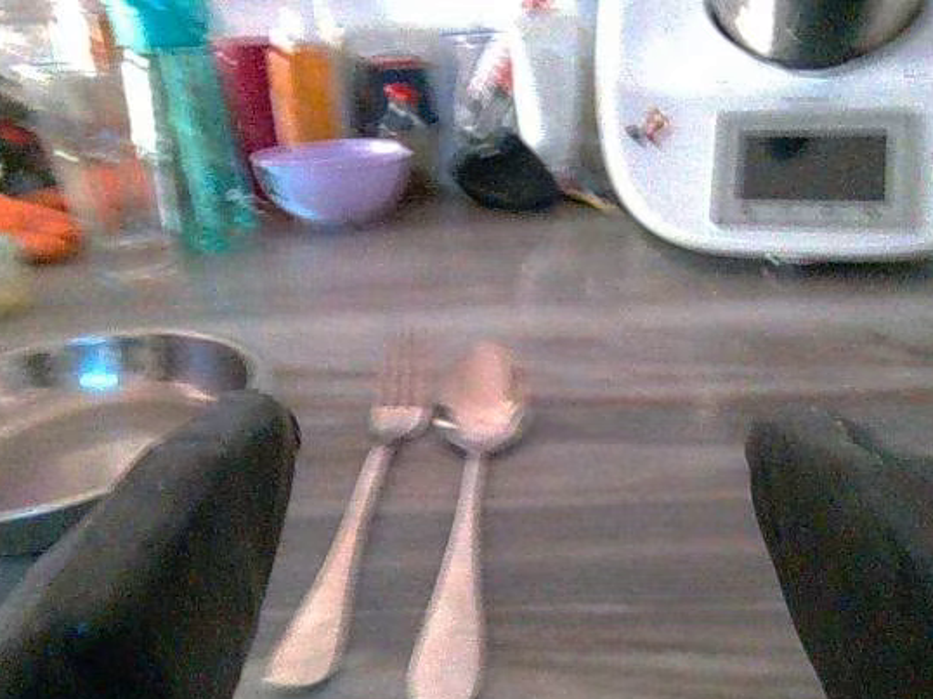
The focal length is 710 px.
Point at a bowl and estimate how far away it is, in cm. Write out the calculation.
Pixel: (311, 186)
Endpoints: (259, 182), (406, 182)
Size in the image = 406 - 259 = 147 px
Actual size: about 13.5 cm
Distance from the camera = focal length * actual size / size in the image = 710 * 13.5 / 147 = 65.2 cm
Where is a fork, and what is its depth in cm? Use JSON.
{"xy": [306, 658], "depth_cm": 19.6}
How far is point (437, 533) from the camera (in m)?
0.243
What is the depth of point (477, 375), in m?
0.317
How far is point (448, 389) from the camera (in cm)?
31.6
